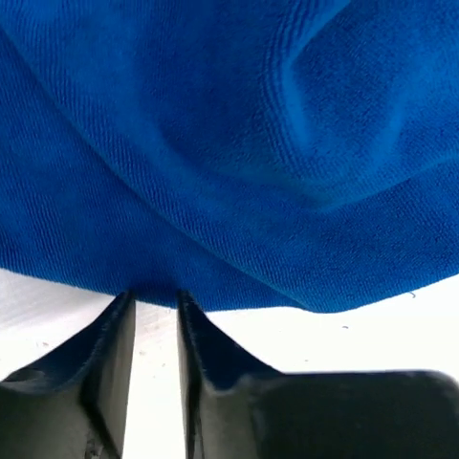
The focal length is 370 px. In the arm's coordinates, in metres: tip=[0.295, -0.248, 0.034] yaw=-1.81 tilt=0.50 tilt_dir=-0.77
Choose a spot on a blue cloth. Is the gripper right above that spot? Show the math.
Blue cloth: at (242, 153)
Where the gripper would land: (151, 282)
Gap right in the image ≈ 0.020 m
Gap up in the image ≈ 0.060 m
Image right, in the arm's axes = (cos(yaw), sin(yaw)) = (cos(-1.81), sin(-1.81)) = (-0.237, -0.972)
Image up, in the arm's axes = (-sin(yaw), cos(yaw)) = (0.972, -0.237)
Move = gap right * image right + gap up * image up = 0.020 * (-0.237, -0.972) + 0.060 * (0.972, -0.237) = (0.054, -0.034) m
New position = tip + move = (0.295, -0.248) + (0.054, -0.034) = (0.349, -0.282) m
Length of the move = sqrt(0.054^2 + (-0.034)^2) = 0.064 m
Lined up (within 0.02 m)? 0.064 >= 0.02, so no
